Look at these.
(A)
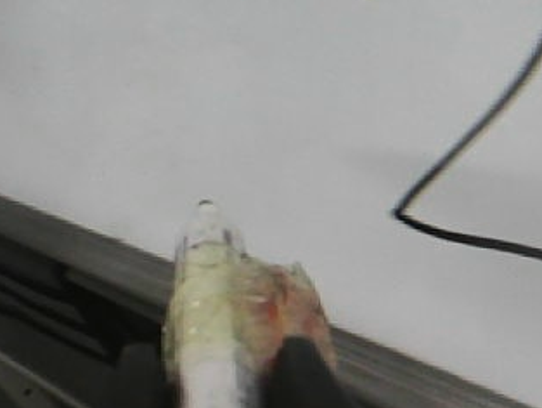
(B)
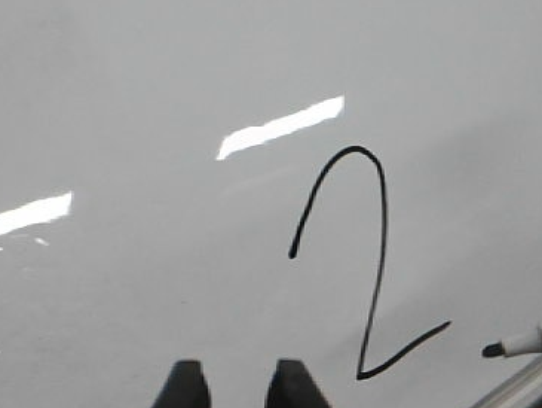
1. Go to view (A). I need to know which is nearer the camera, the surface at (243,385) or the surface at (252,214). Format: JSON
{"answer": "surface at (243,385)"}
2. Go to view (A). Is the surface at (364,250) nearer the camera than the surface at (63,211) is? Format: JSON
{"answer": true}
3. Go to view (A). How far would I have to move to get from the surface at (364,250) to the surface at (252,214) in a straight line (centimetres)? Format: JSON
{"answer_cm": 4.8}
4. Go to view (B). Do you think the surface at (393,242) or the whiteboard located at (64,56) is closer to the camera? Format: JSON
{"answer": "whiteboard located at (64,56)"}
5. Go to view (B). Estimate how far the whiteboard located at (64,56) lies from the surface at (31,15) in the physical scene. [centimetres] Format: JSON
{"answer_cm": 1.8}
